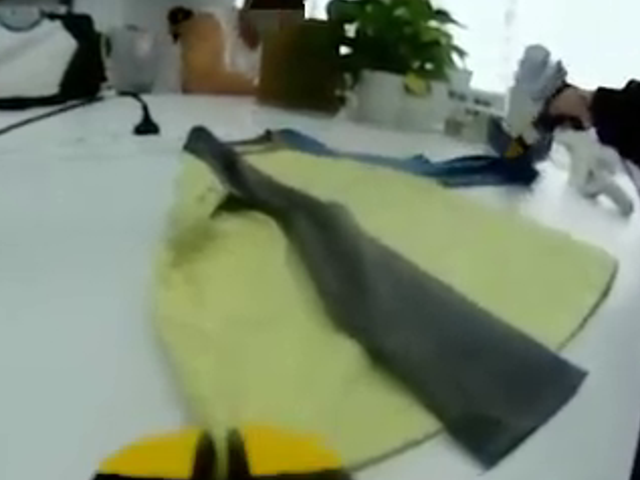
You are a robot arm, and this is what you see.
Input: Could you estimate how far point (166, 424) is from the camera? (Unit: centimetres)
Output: 11.9 cm
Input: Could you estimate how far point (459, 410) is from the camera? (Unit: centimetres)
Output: 14.4 cm
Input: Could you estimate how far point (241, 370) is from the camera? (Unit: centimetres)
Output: 14.8 cm
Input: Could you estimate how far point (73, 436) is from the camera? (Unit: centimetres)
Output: 10.3 cm
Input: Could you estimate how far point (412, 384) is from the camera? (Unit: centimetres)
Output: 15.5 cm
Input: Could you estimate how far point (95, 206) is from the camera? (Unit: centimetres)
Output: 27.3 cm
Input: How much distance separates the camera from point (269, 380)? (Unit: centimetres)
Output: 14.6 cm
